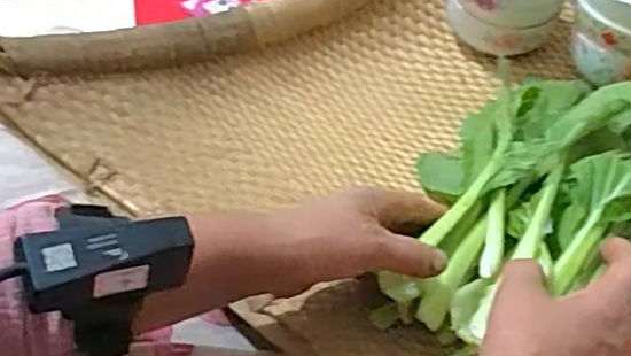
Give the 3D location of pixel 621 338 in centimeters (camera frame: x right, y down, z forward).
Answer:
(15.1, 7.9, 33.8)

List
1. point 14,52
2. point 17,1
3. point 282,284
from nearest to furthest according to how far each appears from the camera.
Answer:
point 282,284, point 14,52, point 17,1

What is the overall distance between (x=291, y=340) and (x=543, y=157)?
0.706 feet

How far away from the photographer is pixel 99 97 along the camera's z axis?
0.571m

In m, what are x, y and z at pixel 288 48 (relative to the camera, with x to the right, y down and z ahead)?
(-0.025, -0.122, 0.691)

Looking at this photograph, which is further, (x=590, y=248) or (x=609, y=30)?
(x=609, y=30)

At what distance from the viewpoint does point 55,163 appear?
51.4cm

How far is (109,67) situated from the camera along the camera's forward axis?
58.3 centimetres

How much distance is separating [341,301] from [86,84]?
0.260 metres

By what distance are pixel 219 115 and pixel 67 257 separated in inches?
13.08

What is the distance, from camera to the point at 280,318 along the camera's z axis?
460mm

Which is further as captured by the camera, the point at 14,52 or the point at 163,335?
the point at 14,52

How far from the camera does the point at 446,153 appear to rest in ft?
2.103

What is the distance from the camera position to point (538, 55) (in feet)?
2.448

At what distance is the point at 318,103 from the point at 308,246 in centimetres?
30.8

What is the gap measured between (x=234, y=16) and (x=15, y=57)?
19.4cm

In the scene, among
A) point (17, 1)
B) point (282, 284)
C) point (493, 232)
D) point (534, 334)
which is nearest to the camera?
point (534, 334)

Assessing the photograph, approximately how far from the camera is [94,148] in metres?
0.538

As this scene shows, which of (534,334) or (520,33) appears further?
(520,33)

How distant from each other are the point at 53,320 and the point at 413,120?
1.378 ft

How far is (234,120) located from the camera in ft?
2.079

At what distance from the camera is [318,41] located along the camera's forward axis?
708 millimetres

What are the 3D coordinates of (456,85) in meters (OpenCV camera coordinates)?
(0.142, -0.093, 0.718)
